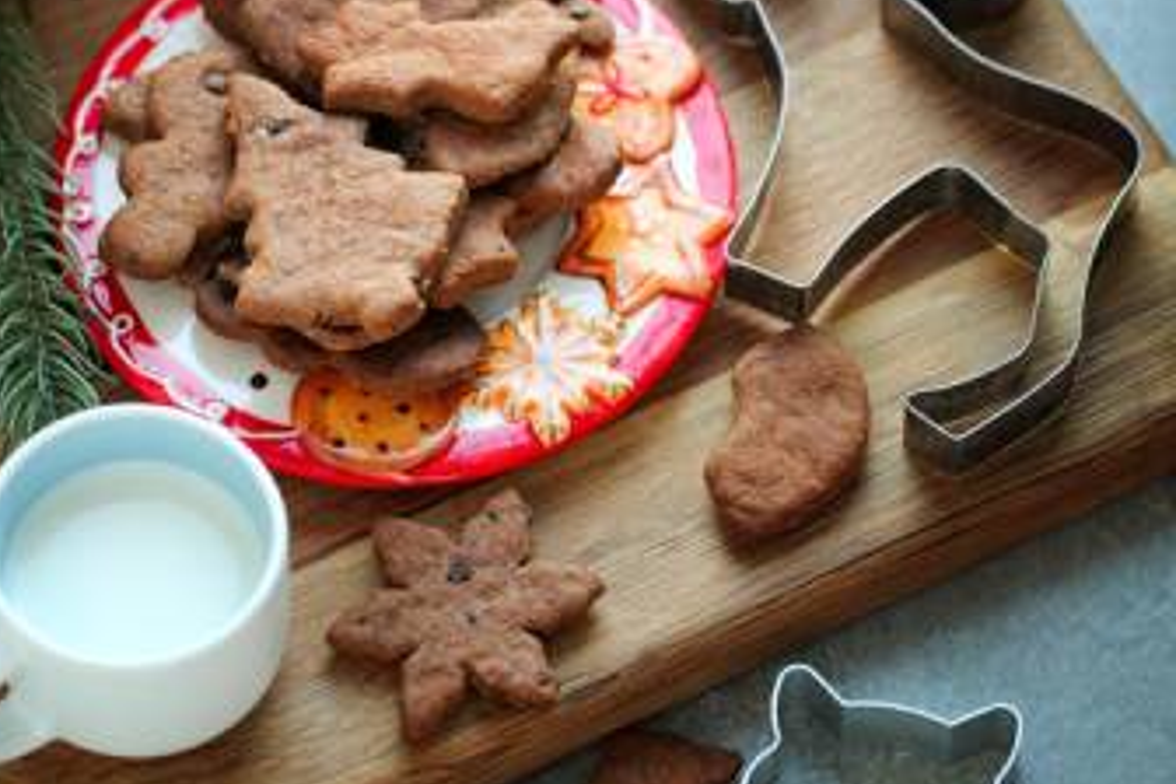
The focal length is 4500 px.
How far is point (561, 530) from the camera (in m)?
1.141
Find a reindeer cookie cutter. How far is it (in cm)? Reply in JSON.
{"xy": [943, 40], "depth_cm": 120.6}
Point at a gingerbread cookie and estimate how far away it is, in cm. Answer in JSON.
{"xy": [463, 614], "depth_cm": 111.9}
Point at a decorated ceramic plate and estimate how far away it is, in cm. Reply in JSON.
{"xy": [533, 316], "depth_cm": 116.2}
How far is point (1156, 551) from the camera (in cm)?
117.1
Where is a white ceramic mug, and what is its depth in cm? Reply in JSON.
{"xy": [117, 593], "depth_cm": 108.6}
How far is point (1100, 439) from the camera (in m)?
1.156
